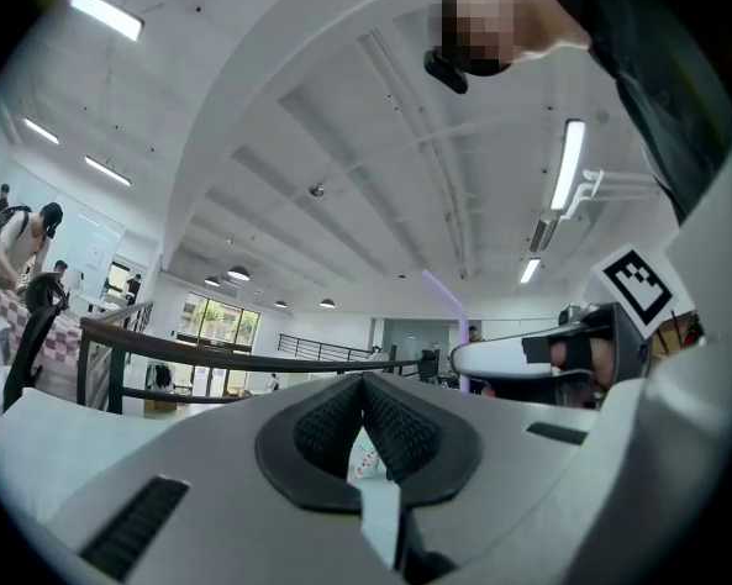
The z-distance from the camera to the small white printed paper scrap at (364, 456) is 0.45 m.
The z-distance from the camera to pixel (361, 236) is 4.42 m.
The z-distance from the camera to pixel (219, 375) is 5.93 m.
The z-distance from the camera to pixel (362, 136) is 1.93 m.
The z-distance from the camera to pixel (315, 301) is 7.36 m.
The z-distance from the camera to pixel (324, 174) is 2.65 m.
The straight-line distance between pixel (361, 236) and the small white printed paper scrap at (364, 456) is 4.38 m.
